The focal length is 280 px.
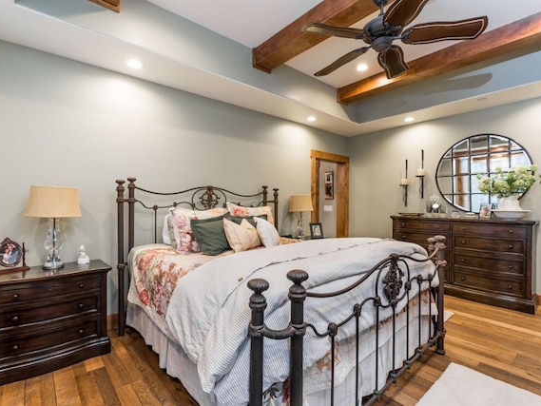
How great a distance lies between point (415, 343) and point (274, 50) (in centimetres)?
305

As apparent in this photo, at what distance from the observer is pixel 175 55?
2650mm

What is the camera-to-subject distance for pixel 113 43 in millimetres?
2375

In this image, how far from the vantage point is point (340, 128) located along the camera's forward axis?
16.1ft

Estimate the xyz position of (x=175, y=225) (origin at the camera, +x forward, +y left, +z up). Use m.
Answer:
(2.79, 0.94, -0.22)

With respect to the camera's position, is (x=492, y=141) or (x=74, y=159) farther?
(x=492, y=141)

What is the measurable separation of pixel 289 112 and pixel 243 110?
67cm

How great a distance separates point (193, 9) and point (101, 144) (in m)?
1.55

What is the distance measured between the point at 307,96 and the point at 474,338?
3.35 metres

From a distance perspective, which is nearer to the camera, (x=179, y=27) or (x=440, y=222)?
(x=179, y=27)

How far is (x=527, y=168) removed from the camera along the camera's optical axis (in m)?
3.33

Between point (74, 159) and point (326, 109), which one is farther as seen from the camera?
point (326, 109)

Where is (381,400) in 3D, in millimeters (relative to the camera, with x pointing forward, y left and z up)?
(1740, -705, -1249)

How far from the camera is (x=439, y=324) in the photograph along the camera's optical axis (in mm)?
2277

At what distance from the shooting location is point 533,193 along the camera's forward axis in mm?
3406

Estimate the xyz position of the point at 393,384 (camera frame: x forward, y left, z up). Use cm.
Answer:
(189, -85, -125)

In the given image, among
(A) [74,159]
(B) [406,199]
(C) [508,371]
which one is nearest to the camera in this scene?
(C) [508,371]

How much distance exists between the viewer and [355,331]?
59.9 inches

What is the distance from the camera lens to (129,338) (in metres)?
2.67

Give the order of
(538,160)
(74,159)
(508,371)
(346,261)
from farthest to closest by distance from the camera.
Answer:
(538,160)
(74,159)
(508,371)
(346,261)

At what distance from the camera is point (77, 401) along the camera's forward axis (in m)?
1.80

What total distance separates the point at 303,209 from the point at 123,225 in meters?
2.37

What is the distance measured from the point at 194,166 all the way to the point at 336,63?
197 centimetres
